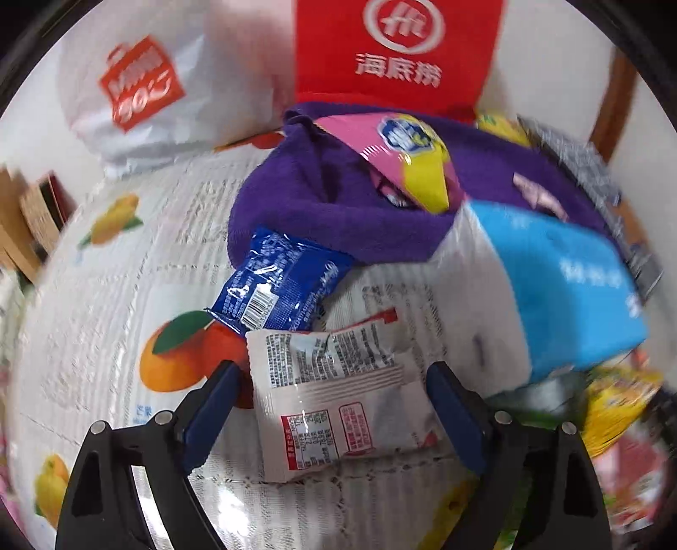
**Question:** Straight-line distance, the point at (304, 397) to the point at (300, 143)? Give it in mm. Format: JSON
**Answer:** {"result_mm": 152}

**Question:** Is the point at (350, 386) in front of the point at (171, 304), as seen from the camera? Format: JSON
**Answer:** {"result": true}

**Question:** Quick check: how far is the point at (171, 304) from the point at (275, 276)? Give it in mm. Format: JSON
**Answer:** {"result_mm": 70}

